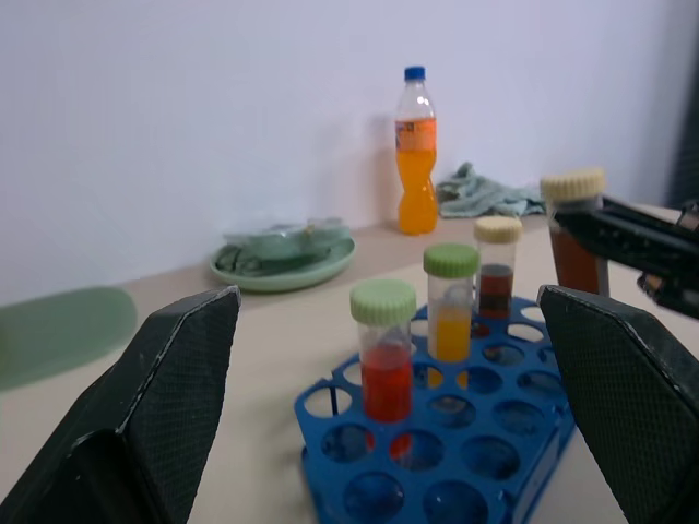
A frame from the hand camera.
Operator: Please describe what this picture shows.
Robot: The picture shows a blue rack holding capped tubes of coloured liquid between dark gripper fingers, with another gripper holding a tube at the right and a bottle of orange drink, a plate and a cloth in the background.
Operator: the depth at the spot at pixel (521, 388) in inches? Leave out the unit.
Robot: 10.4
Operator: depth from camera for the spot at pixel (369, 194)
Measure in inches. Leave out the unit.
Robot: 29.0
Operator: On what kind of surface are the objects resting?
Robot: The objects are resting on a light beige tabletop in front of a pale wall.
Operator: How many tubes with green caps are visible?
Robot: There are two tubes with green caps.
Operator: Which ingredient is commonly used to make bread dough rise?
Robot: Yeast.
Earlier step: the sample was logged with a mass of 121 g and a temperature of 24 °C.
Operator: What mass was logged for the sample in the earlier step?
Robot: The logged mass was 121 g.
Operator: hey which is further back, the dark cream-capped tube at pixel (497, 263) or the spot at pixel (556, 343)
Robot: dark cream-capped tube at pixel (497, 263)
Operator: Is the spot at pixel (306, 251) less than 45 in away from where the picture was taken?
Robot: Yes
